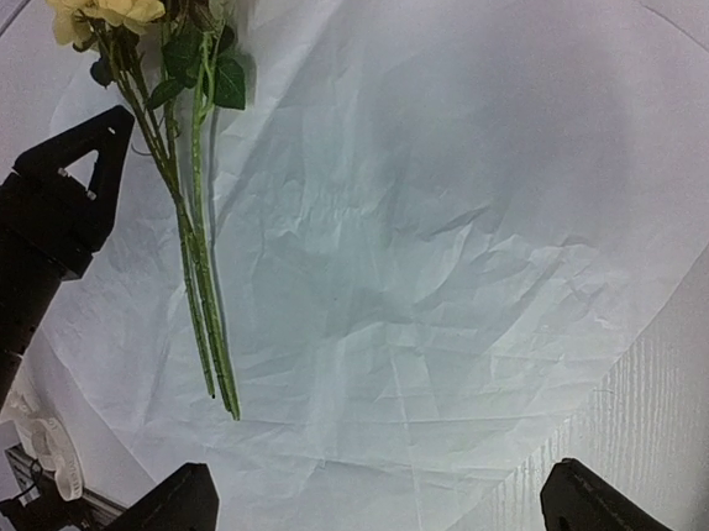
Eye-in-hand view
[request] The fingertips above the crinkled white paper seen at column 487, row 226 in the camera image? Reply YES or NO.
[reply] NO
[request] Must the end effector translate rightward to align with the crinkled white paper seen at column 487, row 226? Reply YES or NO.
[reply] YES
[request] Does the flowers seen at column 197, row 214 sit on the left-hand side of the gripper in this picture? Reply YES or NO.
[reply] YES
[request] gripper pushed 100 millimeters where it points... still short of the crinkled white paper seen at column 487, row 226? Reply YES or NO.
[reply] YES
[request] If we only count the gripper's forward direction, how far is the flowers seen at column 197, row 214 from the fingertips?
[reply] 21.9 centimeters
